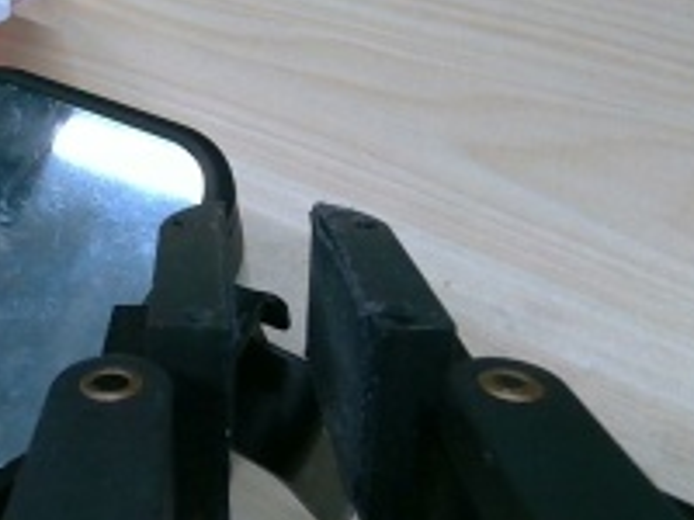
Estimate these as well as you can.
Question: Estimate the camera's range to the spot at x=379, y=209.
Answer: 9.0 inches

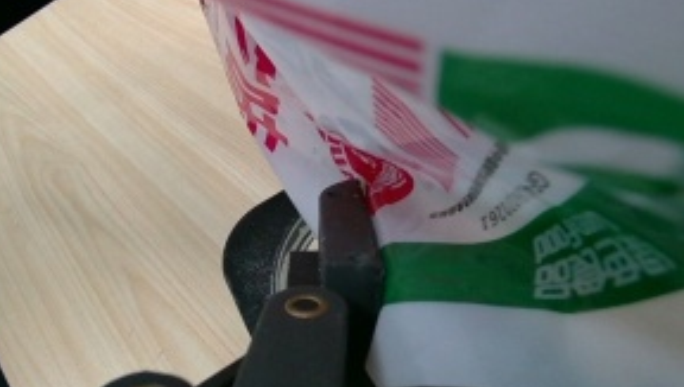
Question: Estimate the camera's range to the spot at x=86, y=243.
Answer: 10.2 inches

